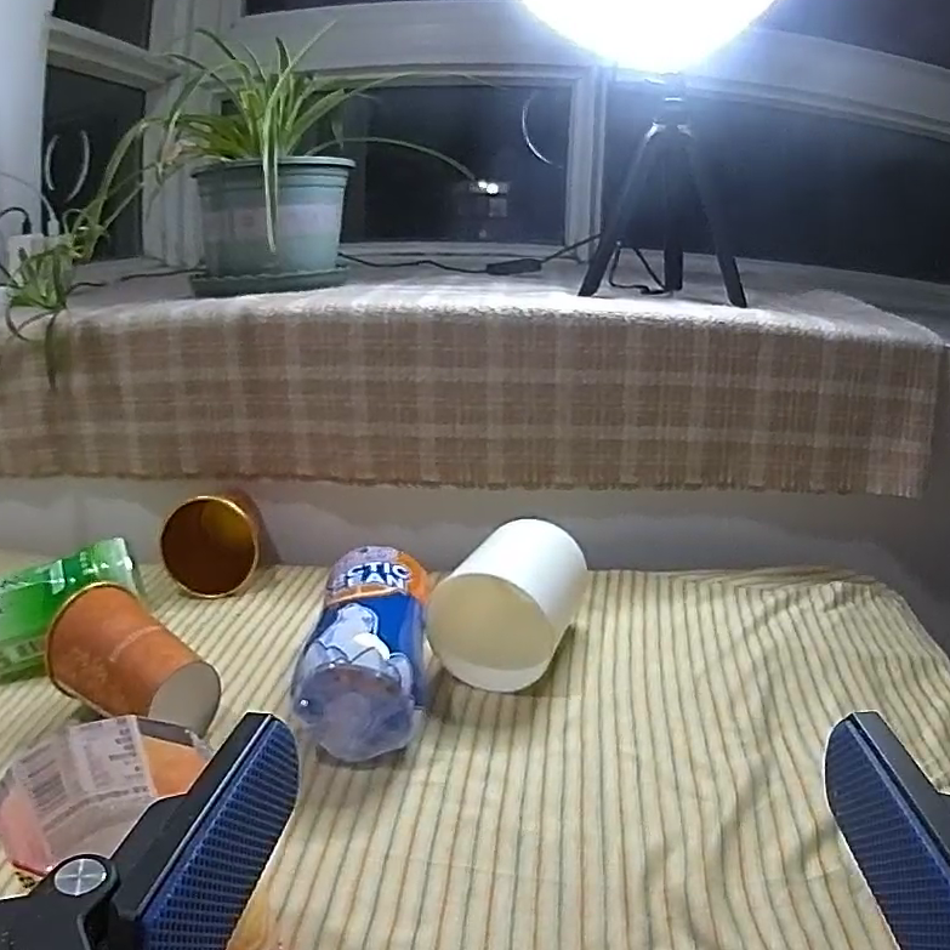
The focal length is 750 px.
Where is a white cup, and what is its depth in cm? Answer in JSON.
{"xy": [499, 616], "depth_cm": 38.5}
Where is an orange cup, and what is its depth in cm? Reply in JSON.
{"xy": [107, 654], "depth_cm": 31.5}
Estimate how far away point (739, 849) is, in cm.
29.2
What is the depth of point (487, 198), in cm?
119.0
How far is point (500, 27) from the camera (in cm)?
102.6
